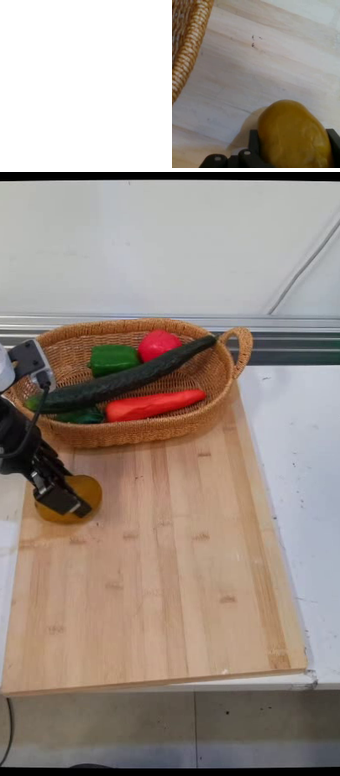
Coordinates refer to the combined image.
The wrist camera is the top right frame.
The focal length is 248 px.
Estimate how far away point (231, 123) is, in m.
0.22
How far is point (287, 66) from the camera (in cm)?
23.8
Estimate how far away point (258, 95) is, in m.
0.23
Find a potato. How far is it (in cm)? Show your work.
Position in the image: (294, 140)
Opposite edges: (261, 146), (328, 136)
Apparent size = sqrt((328 - 261)^2 + (146 - 136)^2) = 68 px
True size ≈ 4.4 cm
Distance = focal length * true size / apparent size = 248 * 4.4 / 68 = 16.0 cm
